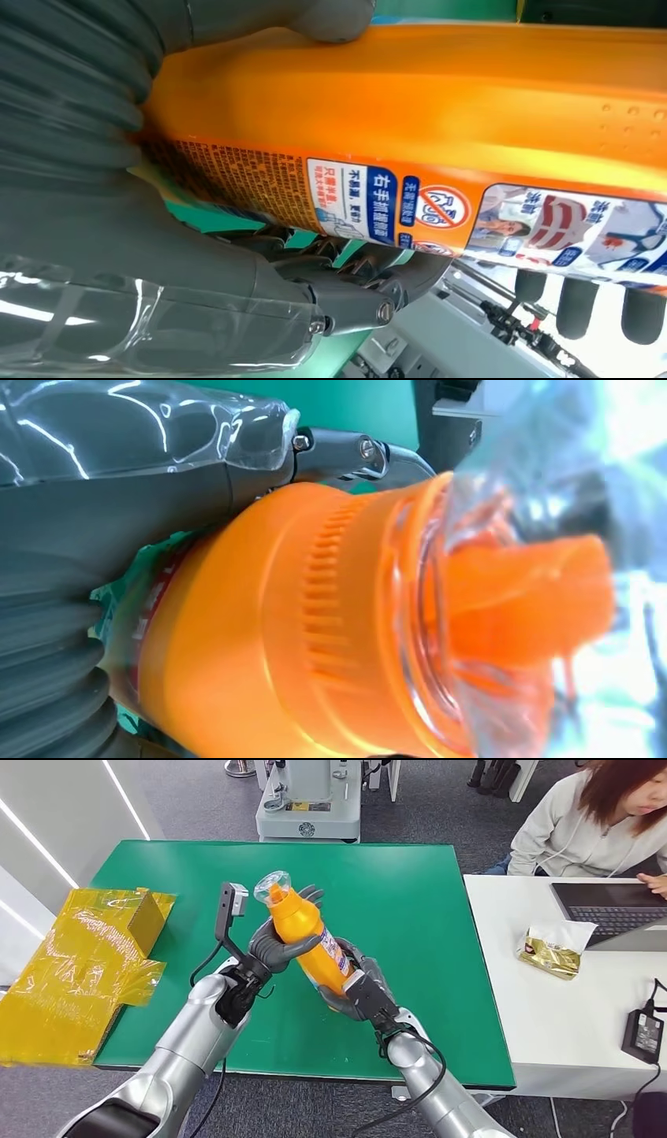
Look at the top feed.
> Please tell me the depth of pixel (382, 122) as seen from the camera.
The camera is 9.3 cm from pixel (382, 122).
